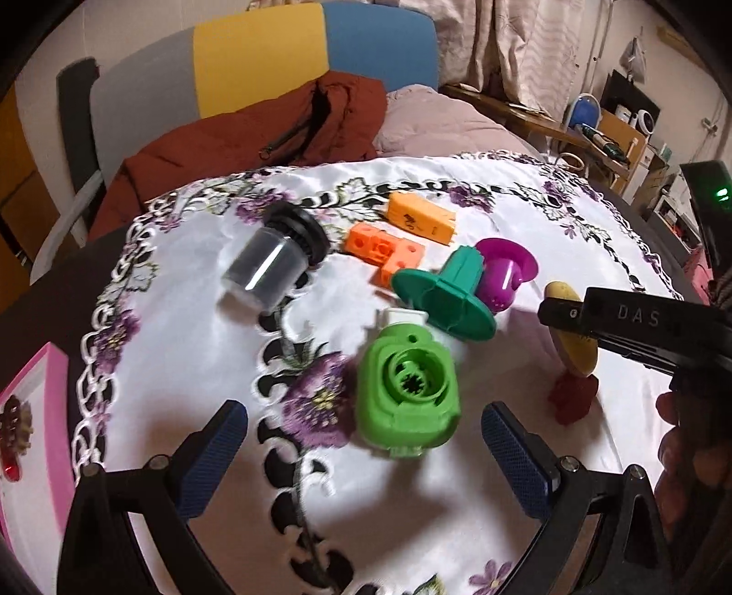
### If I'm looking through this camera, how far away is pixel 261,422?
I'd say 14.7 centimeters.

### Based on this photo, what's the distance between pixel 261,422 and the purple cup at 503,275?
Roughly 19.2 centimeters.

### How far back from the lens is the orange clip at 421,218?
Roughly 23.8 centimeters.

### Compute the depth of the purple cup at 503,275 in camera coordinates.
The depth is 18.8 centimeters.

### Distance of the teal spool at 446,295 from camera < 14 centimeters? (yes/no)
No.

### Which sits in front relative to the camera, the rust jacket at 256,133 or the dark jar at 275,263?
The dark jar is nearer.

